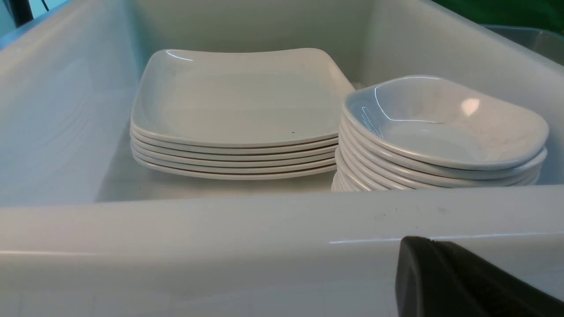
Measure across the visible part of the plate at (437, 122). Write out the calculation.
Physical size ≈ 12.4 cm
Edge pixels: (351, 94), (537, 153)
Size in the image = sqrt((537 - 351)^2 + (153 - 94)^2) = 195 px
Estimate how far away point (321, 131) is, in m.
0.40
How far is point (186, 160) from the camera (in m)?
0.36
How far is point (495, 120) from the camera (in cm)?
27.9
